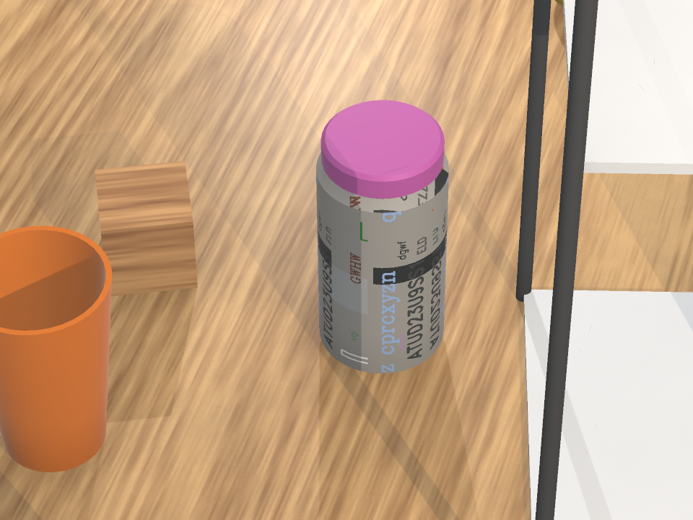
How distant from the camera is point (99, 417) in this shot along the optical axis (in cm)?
117.5

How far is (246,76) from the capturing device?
140.7cm

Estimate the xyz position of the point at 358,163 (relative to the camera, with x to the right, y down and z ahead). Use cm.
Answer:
(0.6, -4.7, 114.0)

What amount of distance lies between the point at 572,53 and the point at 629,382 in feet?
1.279

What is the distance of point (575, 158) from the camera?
89.1 cm

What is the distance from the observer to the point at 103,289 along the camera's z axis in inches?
44.09

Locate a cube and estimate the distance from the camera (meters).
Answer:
[147, 227], 1.242 meters

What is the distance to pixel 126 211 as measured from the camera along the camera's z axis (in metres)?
1.250

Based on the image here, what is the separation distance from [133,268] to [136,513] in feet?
0.510

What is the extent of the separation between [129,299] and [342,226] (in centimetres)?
16.5

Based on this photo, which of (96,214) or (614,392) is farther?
(96,214)

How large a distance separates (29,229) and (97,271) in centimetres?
4.0

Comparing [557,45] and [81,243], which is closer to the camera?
[81,243]

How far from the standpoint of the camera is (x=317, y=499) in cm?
116.9

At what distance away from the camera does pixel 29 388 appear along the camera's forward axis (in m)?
1.130

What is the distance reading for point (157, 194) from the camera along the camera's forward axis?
1.259m

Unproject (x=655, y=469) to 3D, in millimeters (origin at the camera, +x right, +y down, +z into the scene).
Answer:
(154, 104, 1175)

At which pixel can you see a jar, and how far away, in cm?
(382, 236), 115.5 cm

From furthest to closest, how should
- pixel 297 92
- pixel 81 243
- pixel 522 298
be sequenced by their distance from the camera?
pixel 297 92, pixel 522 298, pixel 81 243
